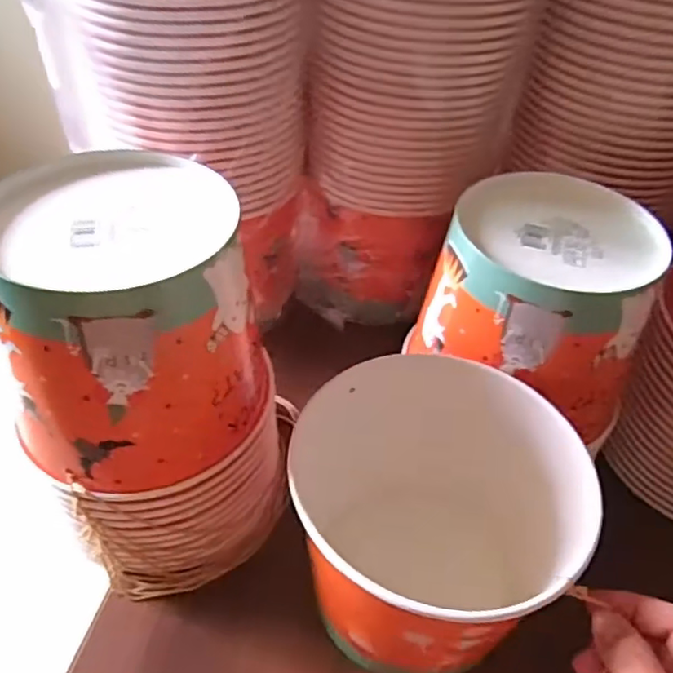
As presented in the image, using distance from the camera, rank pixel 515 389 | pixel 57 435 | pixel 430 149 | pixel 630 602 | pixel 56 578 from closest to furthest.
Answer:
pixel 630 602 → pixel 57 435 → pixel 515 389 → pixel 430 149 → pixel 56 578

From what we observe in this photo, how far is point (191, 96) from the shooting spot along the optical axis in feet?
1.421

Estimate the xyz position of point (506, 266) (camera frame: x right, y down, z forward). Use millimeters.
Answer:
(101, -41, 373)

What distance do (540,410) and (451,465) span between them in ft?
0.209

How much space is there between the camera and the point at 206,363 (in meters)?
0.332

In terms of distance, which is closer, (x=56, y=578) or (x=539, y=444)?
(x=539, y=444)

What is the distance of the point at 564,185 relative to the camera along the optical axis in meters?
0.434

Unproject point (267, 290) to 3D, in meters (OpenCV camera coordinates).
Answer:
(-0.061, -0.041, 0.570)

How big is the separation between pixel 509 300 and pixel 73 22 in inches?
12.63

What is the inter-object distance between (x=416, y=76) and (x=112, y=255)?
0.799 feet

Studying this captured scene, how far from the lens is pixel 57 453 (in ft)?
1.143

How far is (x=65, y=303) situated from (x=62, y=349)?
2.6cm

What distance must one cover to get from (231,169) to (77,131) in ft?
0.359

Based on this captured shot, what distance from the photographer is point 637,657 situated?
283mm

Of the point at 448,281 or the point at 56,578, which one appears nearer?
the point at 448,281

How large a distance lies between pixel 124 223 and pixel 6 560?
475 mm

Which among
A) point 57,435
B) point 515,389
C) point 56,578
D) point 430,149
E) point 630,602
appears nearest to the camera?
point 630,602

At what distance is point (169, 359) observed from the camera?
0.315 m

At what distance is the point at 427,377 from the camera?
38.7 centimetres

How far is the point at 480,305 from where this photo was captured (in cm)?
38.0

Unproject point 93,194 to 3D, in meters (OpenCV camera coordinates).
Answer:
(-0.135, -0.079, 0.355)

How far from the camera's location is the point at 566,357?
0.375 m
